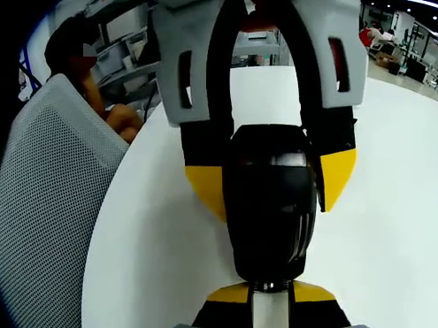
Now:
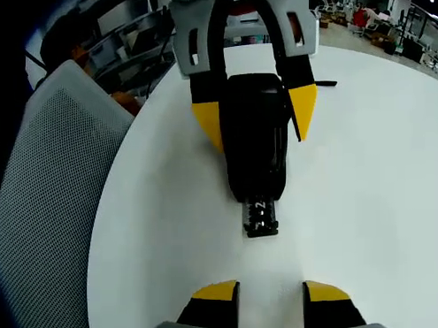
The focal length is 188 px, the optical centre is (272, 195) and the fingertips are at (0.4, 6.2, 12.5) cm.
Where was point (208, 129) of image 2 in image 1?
[207, 200]
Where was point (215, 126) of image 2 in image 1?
[217, 199]
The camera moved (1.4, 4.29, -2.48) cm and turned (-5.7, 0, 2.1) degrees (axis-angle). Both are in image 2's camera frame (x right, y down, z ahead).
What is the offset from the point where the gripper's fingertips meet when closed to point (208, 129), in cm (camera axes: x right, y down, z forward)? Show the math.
Same point in image 1: (207, 200)
Lens distortion: too large to triangulate
Depth by eye ~ 13.2 cm
Right of the camera ~ -4.9 cm
Down from the camera ~ -5.1 cm
Offset = (right, down, depth) - fingertips = (-4.9, -5.1, 13.2) - (0.4, 6.2, 12.5) = (-5.3, -11.3, 0.7) cm
Between the fingers? no
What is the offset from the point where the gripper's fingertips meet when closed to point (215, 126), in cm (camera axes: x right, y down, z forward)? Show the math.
Same point in image 1: (217, 199)
Lens distortion: too large to triangulate
Depth by eye ~ 13.1 cm
Right of the camera ~ -4.3 cm
Down from the camera ~ -5.2 cm
Offset = (right, down, depth) - fingertips = (-4.3, -5.2, 13.1) - (0.4, 6.2, 12.5) = (-4.7, -11.4, 0.6) cm
Between the fingers? no
